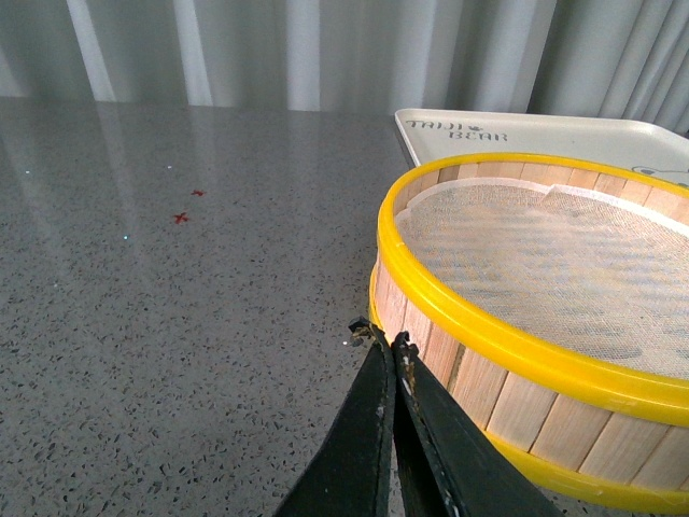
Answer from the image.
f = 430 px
From the camera's viewpoint, the closer of the spot at <206, 93> and the spot at <443, 360> is the spot at <443, 360>.
Straight-line distance, the spot at <82, 378> to the spot at <656, 155>: 66 centimetres.
The z-distance from the camera to the spot at <82, 378> is 21 centimetres.
The spot at <512, 248> appears at a camera distance of 28 centimetres.
